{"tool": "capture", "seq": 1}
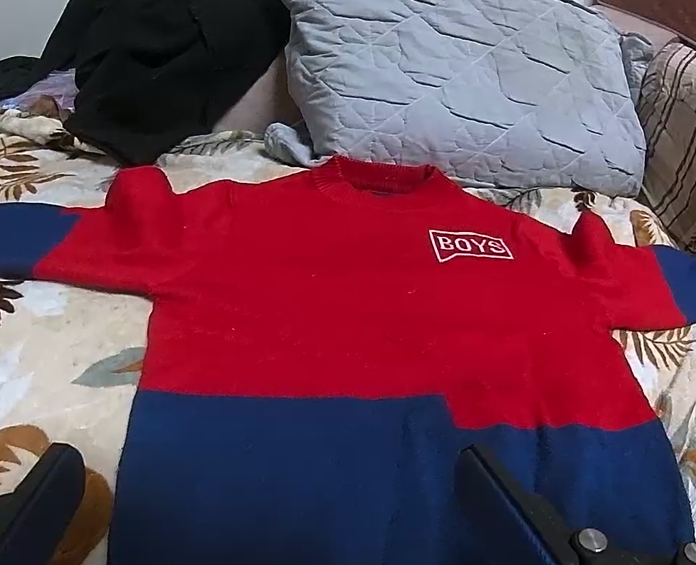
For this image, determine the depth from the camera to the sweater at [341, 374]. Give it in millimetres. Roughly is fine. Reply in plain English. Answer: About 286 mm.
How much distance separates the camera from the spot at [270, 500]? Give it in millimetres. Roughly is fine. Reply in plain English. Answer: 209 mm from the camera.
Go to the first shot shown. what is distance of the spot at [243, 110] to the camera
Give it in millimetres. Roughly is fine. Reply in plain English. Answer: Its depth is about 581 mm.
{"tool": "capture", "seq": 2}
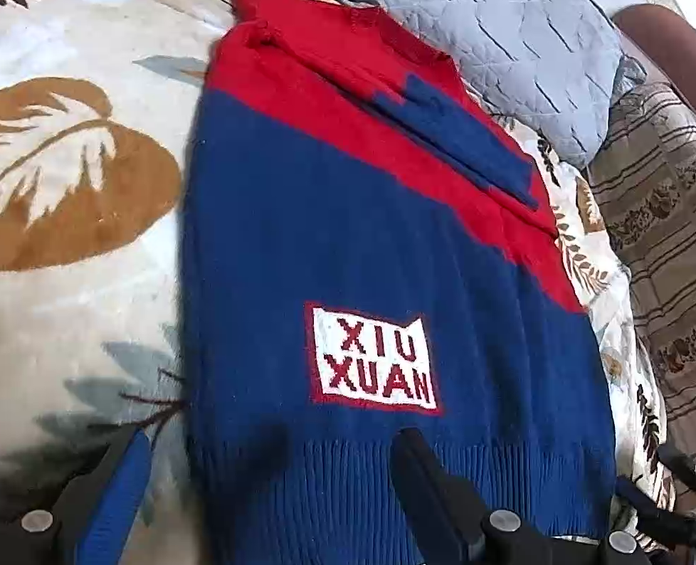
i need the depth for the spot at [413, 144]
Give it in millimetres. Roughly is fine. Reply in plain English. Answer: Approximately 352 mm.
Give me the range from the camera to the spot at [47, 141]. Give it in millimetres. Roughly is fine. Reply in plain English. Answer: About 146 mm from the camera.
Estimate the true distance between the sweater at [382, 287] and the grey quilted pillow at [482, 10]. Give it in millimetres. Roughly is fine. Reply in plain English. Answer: Roughly 494 mm in a straight line.
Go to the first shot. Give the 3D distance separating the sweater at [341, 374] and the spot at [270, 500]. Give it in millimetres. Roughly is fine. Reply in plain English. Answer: Best guess: 101 mm.
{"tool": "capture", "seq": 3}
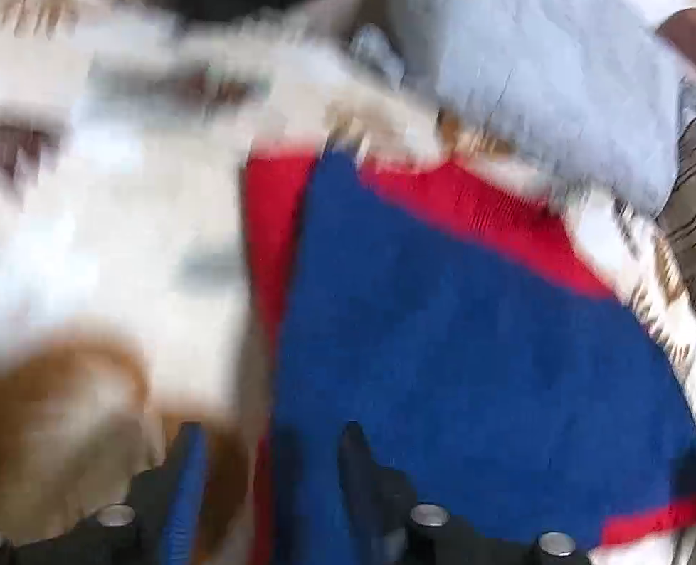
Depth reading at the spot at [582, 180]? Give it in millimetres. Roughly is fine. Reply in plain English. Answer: Somewhere near 527 mm.
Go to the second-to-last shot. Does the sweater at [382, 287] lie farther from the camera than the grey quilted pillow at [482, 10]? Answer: nope
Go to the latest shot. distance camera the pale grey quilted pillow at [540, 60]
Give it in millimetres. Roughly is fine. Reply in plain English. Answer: Depth: 437 mm.
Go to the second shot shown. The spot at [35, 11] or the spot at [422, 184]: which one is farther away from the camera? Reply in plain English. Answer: Looks like the spot at [422, 184].
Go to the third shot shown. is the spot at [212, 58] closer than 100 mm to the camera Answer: nope
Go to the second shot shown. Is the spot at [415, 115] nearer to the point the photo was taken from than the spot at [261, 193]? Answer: nope
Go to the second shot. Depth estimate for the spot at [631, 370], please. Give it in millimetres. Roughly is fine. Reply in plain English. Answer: It's 434 mm away.
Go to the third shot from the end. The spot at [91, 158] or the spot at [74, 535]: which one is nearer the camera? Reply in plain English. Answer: The spot at [74, 535] is the nearer one.
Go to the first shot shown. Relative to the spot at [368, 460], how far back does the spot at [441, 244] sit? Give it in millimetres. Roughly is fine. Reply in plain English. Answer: The spot at [441, 244] is farther by 191 mm.
